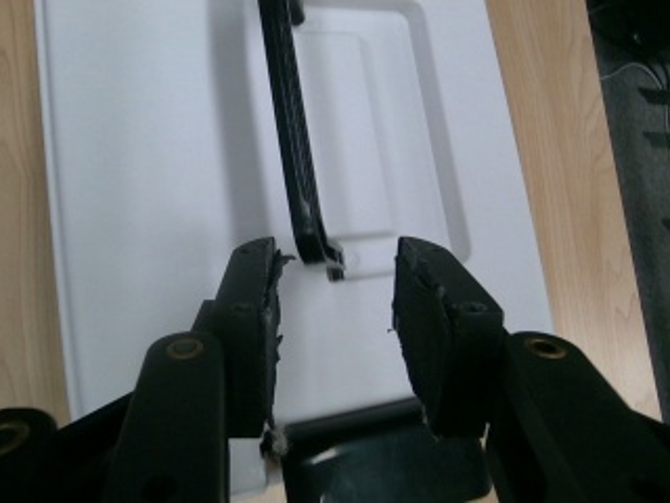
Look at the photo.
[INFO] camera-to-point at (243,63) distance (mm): 161
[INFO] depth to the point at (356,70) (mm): 180
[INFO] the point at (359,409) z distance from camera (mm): 152
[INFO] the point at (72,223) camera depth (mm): 133
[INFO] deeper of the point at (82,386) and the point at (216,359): point at (82,386)
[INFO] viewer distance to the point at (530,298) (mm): 185
